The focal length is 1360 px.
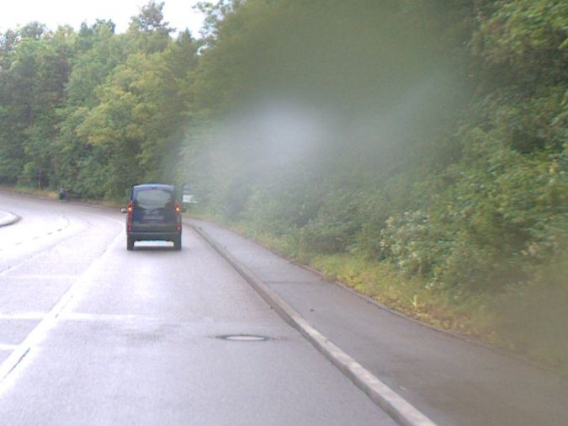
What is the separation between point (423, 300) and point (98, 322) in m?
4.43

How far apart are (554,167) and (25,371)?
8733 mm

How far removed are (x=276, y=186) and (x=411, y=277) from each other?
30657mm

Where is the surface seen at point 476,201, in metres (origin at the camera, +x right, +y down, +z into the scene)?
(2.67, -0.15, 19.11)

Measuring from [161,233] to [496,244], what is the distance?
21.7m

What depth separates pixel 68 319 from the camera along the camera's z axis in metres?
17.9

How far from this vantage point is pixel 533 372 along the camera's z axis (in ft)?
40.0

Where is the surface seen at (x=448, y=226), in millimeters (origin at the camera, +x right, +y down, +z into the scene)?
(2411, 177, 20206)

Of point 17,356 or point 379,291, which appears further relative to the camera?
point 379,291

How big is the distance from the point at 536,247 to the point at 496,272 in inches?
112

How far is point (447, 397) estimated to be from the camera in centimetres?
1038

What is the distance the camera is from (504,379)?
1166 centimetres

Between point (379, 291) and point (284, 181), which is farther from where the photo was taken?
point (284, 181)

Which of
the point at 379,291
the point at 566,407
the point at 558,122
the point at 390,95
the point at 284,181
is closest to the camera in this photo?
the point at 566,407

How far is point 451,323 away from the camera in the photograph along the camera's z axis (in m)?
16.3

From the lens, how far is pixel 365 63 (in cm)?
3157

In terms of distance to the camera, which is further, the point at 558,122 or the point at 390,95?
the point at 390,95

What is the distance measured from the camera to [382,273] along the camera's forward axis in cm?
2411

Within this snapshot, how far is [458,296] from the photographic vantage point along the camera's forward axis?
60.9 ft

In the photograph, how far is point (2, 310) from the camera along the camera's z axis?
18.9m

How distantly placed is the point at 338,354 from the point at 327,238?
789 inches

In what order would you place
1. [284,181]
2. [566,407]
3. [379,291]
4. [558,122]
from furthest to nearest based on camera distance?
1. [284,181]
2. [379,291]
3. [558,122]
4. [566,407]

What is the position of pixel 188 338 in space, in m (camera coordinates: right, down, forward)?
(-1.10, 1.38, 15.55)
